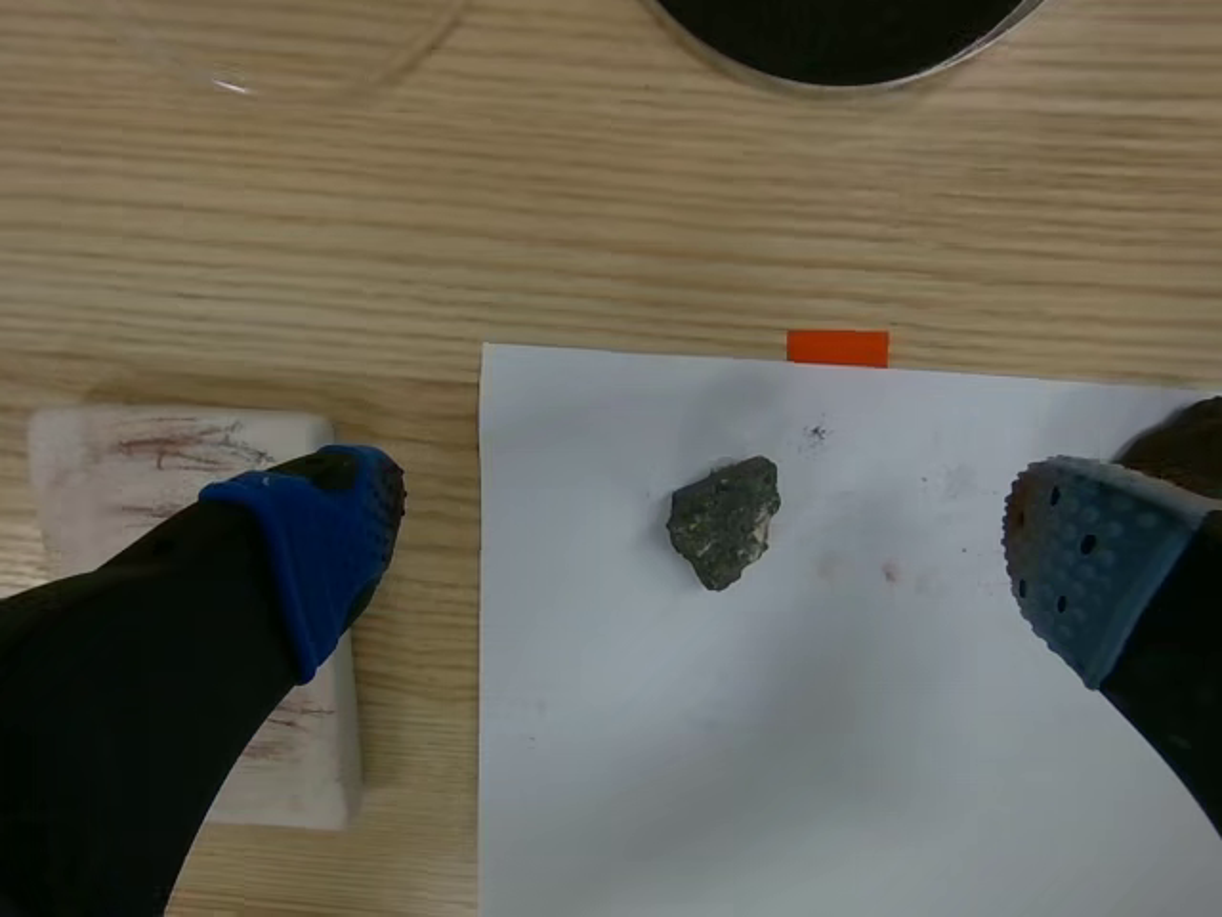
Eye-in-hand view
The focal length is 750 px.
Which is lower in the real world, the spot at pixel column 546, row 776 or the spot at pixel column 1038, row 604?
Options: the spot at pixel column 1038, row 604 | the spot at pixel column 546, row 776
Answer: the spot at pixel column 546, row 776
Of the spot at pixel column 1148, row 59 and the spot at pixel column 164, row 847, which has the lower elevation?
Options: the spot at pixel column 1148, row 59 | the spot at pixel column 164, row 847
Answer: the spot at pixel column 1148, row 59
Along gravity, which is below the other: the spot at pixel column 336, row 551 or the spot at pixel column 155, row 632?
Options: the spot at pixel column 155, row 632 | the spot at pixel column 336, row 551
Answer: the spot at pixel column 336, row 551
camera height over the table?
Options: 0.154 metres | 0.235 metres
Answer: 0.154 metres
